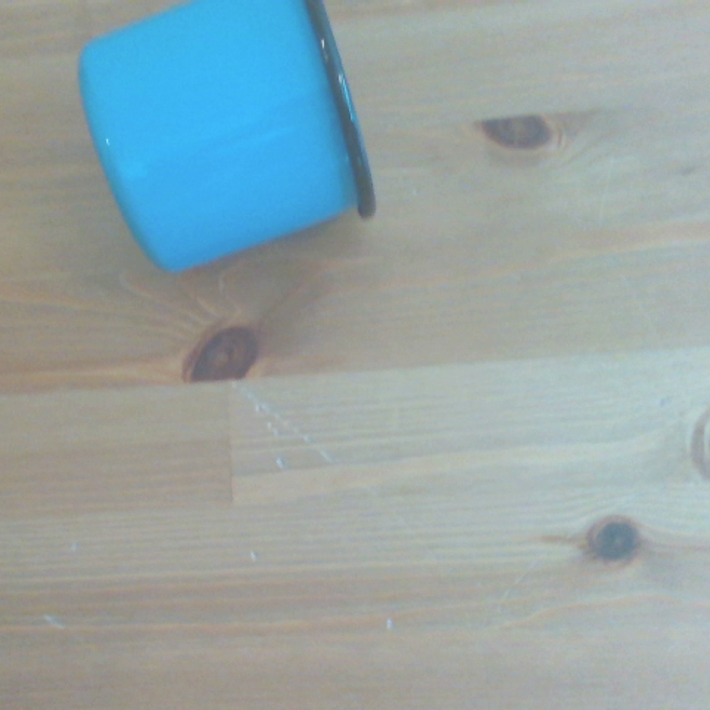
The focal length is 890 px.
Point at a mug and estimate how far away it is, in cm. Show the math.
Position in the image: (221, 111)
Edges: (101, 160), (348, 88)
Size in pixels = sqrt((348 - 101)^2 + (160 - 88)^2) = 257 px
Real size: about 7.9 cm
Distance = focal length * real size / size in pixels = 890 * 7.9 / 257 = 27.4 cm
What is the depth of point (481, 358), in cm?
33.0
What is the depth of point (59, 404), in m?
0.345
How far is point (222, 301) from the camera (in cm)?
34.6
